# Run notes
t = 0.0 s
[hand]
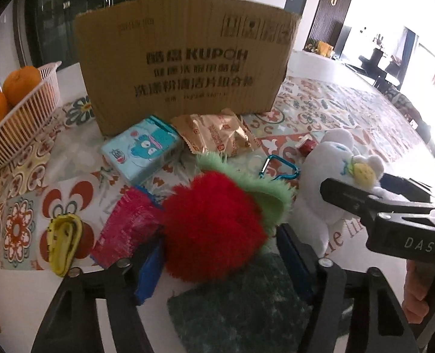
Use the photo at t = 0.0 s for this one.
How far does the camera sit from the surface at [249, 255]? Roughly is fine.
roughly 11 cm
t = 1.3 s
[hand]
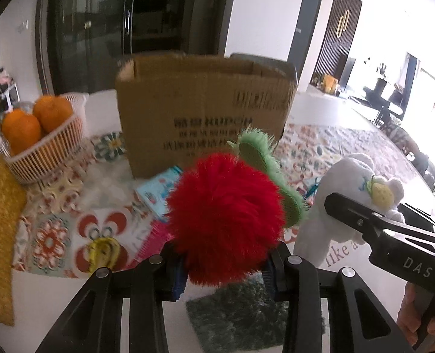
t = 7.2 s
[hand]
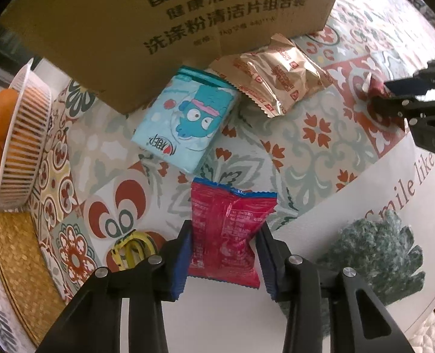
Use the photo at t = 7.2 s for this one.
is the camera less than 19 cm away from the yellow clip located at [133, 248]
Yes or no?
yes
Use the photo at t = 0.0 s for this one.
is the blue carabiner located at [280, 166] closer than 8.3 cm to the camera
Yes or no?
no
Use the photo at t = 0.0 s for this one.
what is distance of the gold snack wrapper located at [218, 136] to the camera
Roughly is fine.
roughly 18 cm
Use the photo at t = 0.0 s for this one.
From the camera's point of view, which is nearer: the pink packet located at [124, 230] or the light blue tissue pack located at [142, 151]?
the pink packet
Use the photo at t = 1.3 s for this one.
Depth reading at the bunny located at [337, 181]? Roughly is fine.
roughly 13 cm
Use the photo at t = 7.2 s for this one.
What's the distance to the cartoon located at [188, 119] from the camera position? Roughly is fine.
roughly 12 cm
